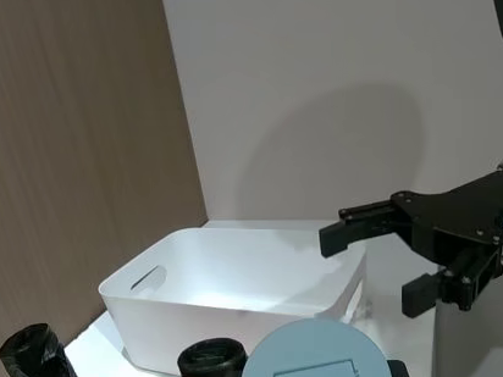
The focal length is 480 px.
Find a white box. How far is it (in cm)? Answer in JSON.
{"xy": [236, 283], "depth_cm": 72.5}
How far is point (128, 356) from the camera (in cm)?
62.9
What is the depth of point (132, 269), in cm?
62.5
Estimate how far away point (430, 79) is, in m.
0.828
